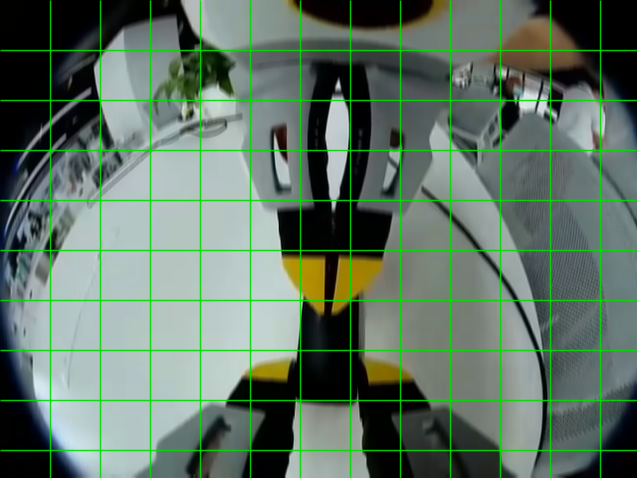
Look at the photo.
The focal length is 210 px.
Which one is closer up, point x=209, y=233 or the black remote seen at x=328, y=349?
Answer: the black remote seen at x=328, y=349
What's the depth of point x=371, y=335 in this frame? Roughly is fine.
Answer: 14 cm
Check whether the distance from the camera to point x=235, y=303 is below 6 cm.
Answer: no
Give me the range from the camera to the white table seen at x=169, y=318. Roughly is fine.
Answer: 14 cm
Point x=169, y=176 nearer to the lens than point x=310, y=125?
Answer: no
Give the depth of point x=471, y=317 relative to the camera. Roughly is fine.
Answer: 14 cm
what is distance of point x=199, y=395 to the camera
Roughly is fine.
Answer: 11 cm
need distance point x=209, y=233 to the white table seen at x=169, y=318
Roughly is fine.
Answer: 10 cm
